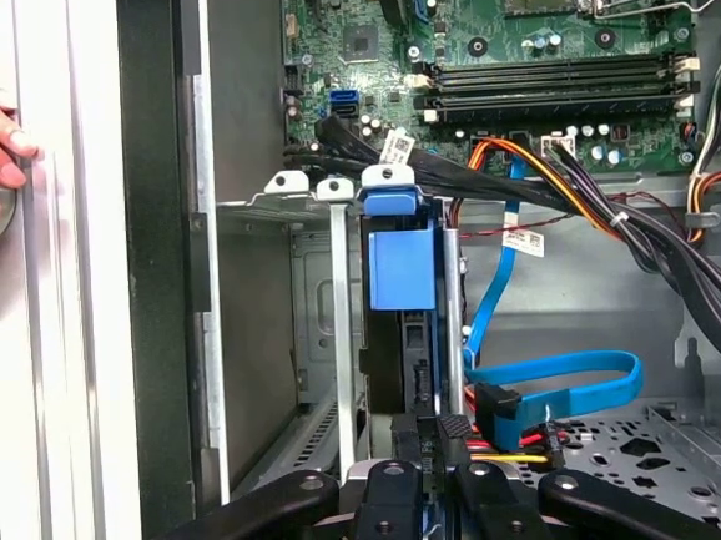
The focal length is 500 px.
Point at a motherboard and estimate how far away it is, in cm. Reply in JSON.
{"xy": [453, 41], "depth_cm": 30.1}
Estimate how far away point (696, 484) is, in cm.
22.1
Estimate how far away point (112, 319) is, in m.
0.34
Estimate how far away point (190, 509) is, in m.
0.15
